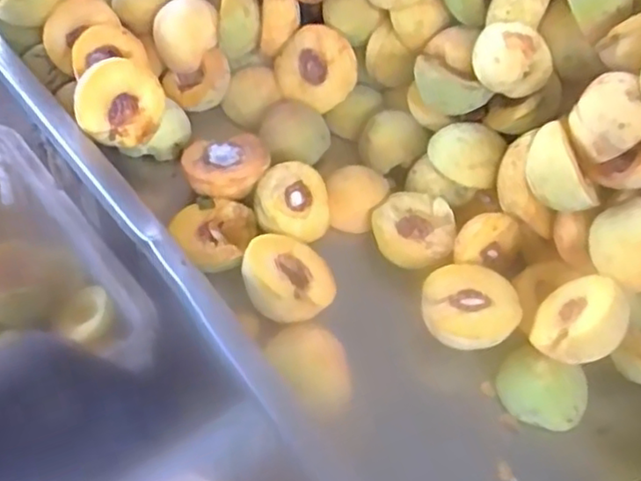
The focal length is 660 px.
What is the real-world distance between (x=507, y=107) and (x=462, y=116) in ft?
0.12

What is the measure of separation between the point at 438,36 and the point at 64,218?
439 mm

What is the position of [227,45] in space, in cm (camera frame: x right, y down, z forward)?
(-8.5, -17.6, 59.3)

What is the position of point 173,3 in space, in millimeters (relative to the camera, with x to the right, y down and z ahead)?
(-132, -212, 586)

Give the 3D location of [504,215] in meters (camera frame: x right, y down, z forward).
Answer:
(0.142, -0.019, 0.523)

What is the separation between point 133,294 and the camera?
66.2cm

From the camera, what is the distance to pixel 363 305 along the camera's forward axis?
0.54 m

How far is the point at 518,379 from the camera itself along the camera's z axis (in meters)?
0.46

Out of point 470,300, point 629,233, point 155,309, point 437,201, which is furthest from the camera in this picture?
point 155,309

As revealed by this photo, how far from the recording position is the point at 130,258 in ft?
2.21

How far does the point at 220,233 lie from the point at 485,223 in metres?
0.20

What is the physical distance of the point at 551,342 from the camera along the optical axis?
449 millimetres

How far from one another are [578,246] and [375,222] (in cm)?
15.1

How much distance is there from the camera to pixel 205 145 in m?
0.55

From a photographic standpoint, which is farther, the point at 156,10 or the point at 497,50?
the point at 156,10

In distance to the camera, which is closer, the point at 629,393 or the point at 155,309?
the point at 629,393

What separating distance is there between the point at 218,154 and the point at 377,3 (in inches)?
7.33

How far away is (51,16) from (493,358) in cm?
47.9

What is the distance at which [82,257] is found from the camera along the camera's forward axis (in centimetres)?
68.7

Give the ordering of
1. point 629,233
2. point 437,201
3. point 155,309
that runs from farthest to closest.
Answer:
point 155,309, point 437,201, point 629,233

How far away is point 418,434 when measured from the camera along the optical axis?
53.5 centimetres

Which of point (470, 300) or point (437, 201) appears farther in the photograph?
point (437, 201)

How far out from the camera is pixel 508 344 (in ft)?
1.61
